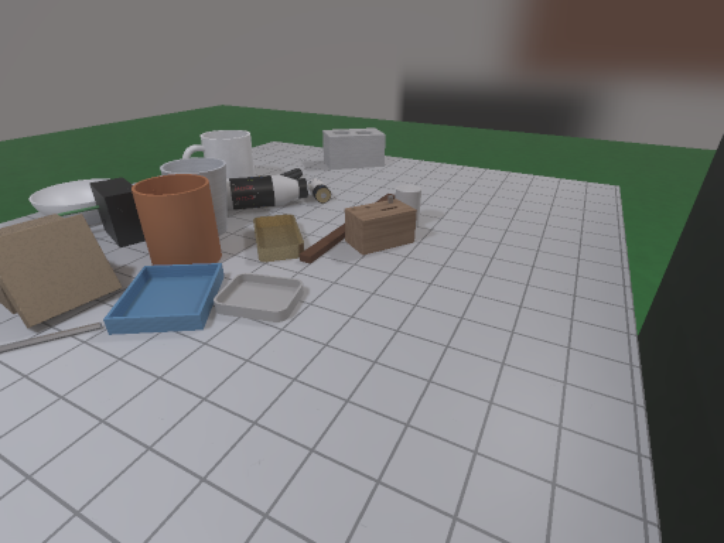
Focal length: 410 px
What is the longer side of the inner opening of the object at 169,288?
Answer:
3.5 inches
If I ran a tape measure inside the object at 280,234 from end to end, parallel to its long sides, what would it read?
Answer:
3.7 inches
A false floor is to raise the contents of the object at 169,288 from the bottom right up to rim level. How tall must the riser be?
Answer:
0.5 inches
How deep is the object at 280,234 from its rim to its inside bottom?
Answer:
0.6 inches
